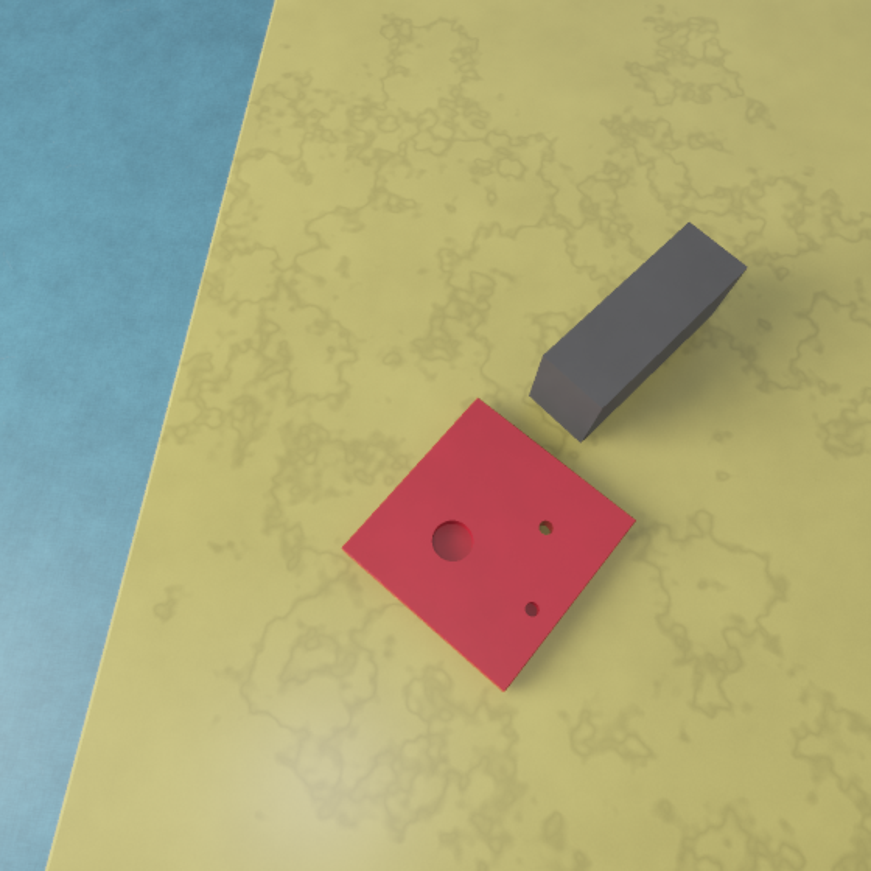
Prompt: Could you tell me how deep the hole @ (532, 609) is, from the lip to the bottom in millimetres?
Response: 6

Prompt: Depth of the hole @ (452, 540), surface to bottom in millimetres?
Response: 6

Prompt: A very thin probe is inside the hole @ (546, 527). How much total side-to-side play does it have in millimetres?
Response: 6

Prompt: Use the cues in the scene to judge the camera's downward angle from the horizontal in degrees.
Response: 70

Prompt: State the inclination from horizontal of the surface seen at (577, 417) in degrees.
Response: 90

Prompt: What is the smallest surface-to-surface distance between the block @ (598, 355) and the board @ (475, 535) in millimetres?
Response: 16

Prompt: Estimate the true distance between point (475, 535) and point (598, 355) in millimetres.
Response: 90

